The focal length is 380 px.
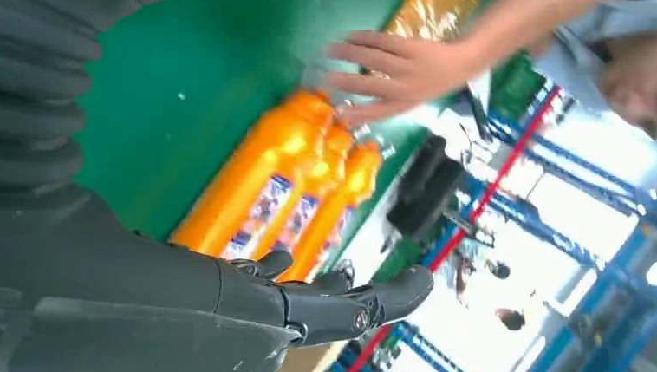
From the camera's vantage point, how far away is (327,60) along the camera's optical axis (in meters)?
0.443

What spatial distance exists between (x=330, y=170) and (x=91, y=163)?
0.250 meters

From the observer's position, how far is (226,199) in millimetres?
378

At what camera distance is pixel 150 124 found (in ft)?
1.006

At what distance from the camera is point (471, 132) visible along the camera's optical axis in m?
1.254

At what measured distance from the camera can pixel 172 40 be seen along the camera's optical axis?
0.915 ft

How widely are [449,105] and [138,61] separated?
0.798 metres

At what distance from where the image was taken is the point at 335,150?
0.460 metres

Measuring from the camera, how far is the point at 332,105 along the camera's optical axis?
16.00 inches

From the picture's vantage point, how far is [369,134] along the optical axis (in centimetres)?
65.4

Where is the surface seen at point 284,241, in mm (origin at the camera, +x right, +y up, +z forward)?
(-55, -70, 471)

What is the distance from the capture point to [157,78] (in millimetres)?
287

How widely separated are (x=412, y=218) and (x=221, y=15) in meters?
0.864

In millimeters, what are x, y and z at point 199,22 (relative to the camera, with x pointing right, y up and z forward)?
(-98, 125, 288)

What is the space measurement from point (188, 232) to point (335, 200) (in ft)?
0.810

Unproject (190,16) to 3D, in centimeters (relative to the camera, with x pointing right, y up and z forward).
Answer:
(-10.2, 12.5, 27.8)
